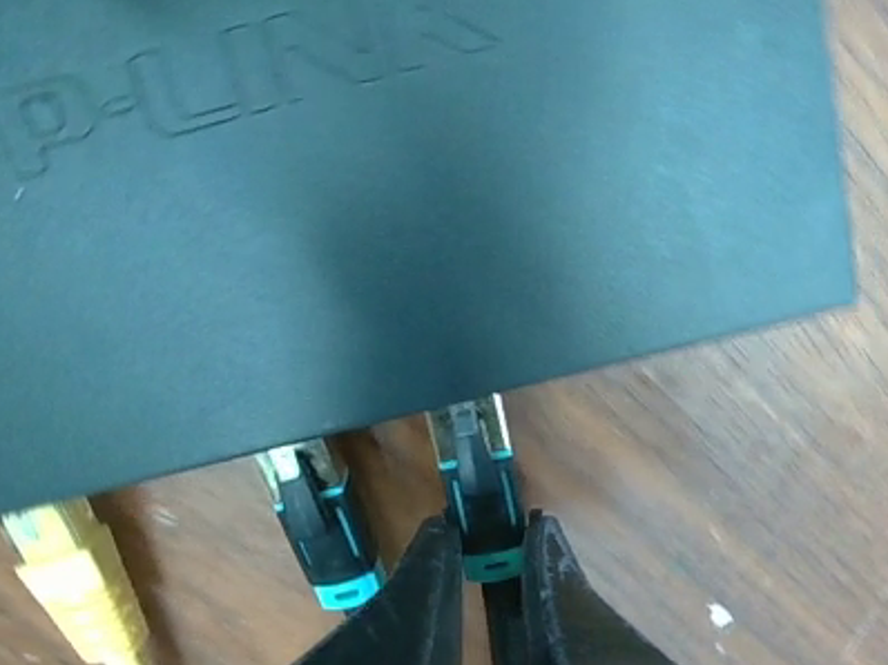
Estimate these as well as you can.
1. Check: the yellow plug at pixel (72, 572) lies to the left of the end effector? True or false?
True
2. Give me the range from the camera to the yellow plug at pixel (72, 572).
About 146mm from the camera.
